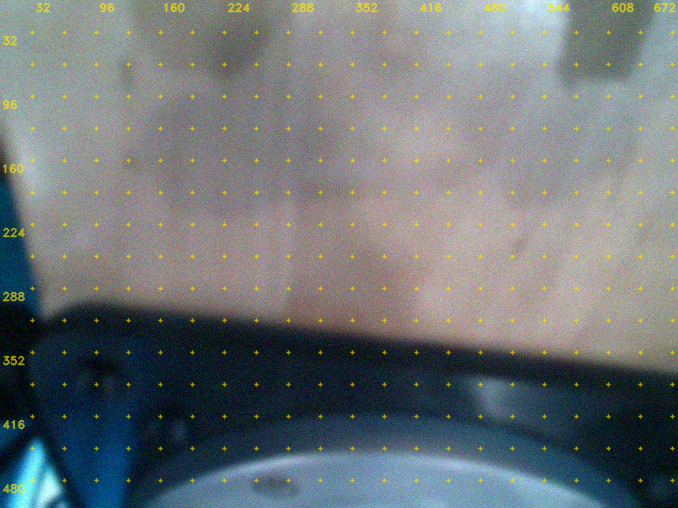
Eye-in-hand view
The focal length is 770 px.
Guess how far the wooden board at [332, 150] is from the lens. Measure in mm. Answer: 108 millimetres
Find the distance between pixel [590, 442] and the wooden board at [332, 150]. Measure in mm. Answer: 77 millimetres
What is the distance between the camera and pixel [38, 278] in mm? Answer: 130 millimetres
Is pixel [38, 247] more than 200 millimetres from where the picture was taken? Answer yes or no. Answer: no
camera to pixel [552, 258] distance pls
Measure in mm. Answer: 120 millimetres
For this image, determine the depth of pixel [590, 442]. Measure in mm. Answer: 143 millimetres
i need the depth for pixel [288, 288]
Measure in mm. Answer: 128 millimetres
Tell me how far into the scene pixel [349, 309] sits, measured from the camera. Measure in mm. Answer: 130 millimetres
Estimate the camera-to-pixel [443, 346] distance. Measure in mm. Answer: 135 millimetres
